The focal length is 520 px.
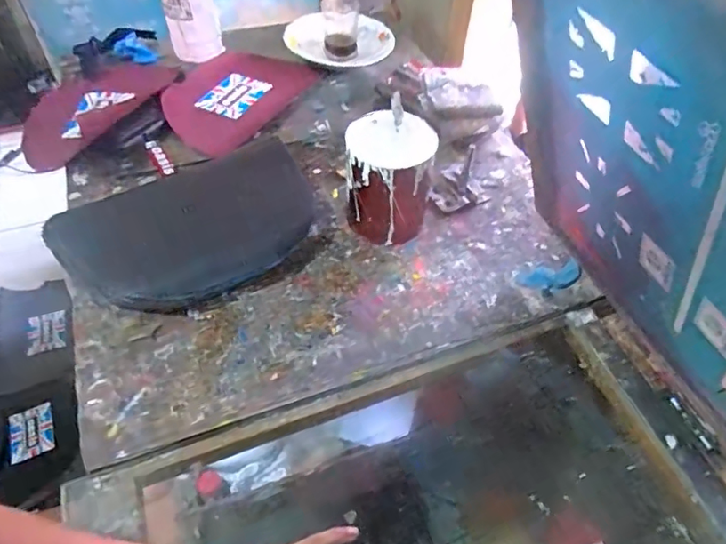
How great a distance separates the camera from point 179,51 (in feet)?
3.212

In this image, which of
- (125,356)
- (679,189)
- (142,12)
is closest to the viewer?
(679,189)

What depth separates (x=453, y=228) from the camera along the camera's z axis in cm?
72.4

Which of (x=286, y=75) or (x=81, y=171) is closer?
(x=81, y=171)

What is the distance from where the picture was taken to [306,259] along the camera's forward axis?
67.9 centimetres

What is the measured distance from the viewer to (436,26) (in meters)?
1.271

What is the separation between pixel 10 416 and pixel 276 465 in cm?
77.2

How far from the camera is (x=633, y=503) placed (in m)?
0.490

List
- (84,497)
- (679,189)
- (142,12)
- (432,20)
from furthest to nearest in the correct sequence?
1. (142,12)
2. (432,20)
3. (84,497)
4. (679,189)

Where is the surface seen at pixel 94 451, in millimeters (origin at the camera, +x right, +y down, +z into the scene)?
(-260, 175, 519)

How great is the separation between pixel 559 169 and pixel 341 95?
500 millimetres

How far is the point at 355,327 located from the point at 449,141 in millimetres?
380

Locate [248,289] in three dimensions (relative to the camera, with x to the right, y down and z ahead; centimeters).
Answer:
(-14.0, 2.1, 64.5)

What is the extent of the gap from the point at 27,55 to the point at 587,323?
2640 millimetres

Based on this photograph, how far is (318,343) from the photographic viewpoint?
0.598m

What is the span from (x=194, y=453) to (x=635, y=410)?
48.0cm

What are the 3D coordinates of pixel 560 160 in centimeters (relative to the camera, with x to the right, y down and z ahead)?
(20.0, -11.3, 51.2)

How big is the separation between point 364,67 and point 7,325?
1.172 m

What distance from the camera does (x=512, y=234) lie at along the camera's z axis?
72.5 centimetres

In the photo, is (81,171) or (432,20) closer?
(81,171)

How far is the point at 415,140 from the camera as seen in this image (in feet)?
2.187

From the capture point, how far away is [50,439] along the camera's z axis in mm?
1230
